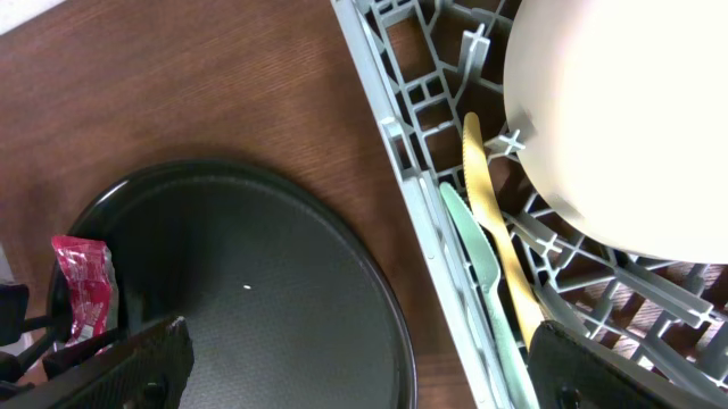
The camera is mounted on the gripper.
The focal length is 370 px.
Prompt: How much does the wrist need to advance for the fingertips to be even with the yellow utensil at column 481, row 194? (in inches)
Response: 6.1 in

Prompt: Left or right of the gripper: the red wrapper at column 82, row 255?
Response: Left

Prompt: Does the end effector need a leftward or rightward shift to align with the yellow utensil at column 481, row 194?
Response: Right

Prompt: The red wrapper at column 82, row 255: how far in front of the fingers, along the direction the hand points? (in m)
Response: 0.220 m

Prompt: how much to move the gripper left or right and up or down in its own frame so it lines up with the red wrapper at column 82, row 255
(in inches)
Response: Left 10.4 in, down 4.6 in

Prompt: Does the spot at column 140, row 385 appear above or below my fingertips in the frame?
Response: Below

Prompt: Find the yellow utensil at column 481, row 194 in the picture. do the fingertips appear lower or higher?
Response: Lower

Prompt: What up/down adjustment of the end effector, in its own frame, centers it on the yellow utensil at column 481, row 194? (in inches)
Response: Down 1.0 in

